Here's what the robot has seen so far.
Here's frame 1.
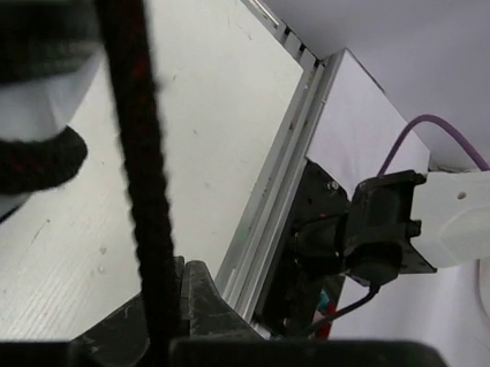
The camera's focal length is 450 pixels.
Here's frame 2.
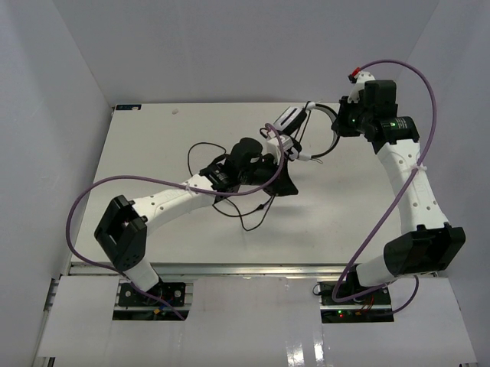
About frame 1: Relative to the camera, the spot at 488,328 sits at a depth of 0.738 meters.
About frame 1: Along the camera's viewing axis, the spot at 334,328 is 0.511 meters out.
